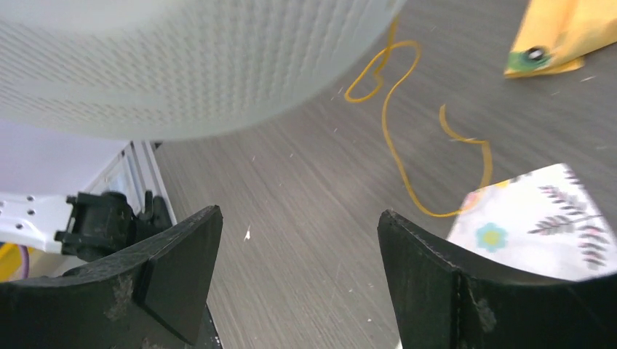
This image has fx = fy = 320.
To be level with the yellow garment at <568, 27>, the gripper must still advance 21 centimeters.
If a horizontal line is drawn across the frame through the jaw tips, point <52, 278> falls below it.
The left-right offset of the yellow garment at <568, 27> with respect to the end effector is 25 centimeters right.
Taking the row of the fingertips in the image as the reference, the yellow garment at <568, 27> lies above it.
